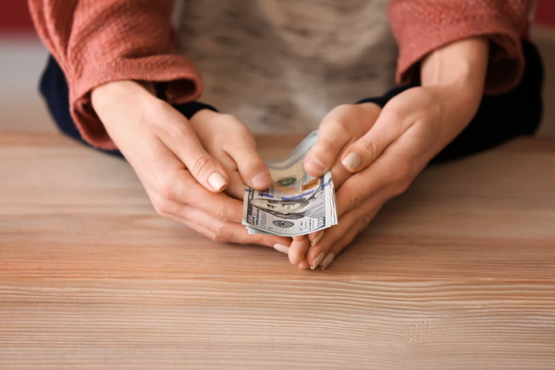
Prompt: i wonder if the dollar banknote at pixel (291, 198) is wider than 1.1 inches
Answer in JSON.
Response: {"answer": true}

